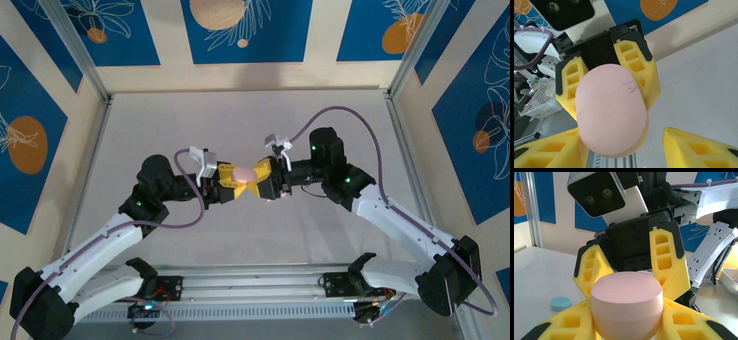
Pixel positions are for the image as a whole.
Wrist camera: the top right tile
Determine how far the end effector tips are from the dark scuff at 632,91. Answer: Approximately 3.3 cm.
